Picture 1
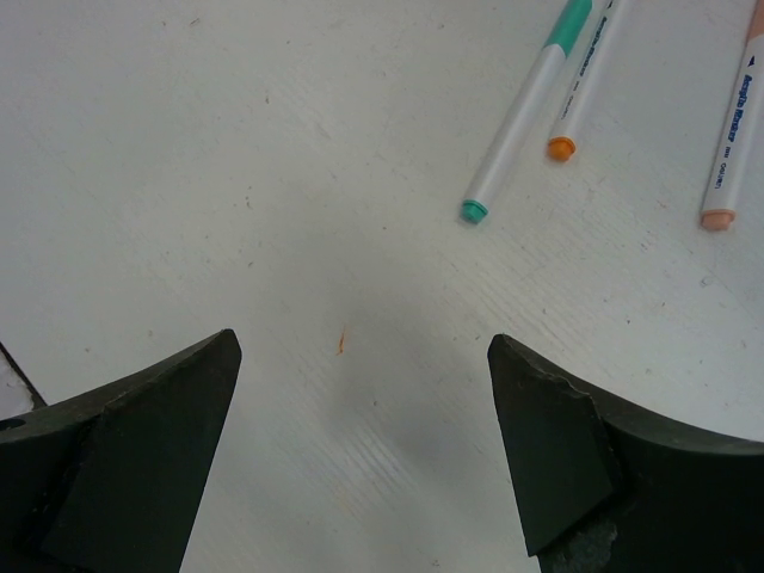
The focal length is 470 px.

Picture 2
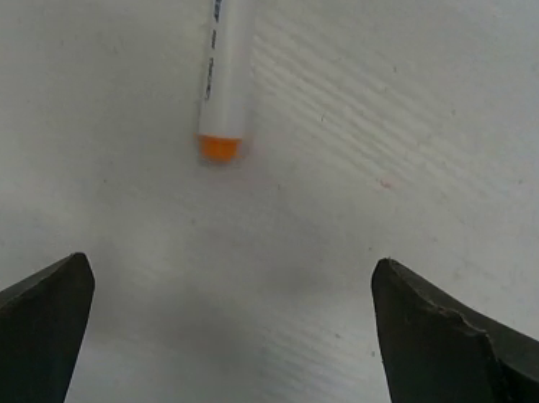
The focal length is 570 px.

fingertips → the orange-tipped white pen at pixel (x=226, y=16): 7 centimetres
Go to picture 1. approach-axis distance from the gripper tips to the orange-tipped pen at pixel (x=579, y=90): 13 centimetres
